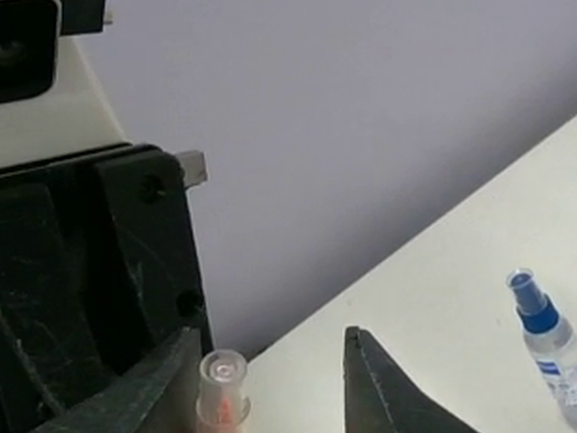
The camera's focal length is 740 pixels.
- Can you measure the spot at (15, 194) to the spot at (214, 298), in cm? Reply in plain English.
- A straight line from the spot at (15, 194) to the spot at (214, 298) would be 60.5 centimeters long.
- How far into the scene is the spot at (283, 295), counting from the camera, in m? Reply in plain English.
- In camera coordinates, the spot at (283, 295) has a depth of 0.802 meters.
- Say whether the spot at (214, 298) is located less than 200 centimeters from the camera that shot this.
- yep
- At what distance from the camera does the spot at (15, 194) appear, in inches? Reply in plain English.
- The spot at (15, 194) has a depth from the camera of 7.1 inches.
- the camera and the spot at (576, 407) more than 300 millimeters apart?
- yep
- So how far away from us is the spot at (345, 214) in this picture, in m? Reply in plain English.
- The camera sees the spot at (345, 214) at a depth of 0.795 meters.
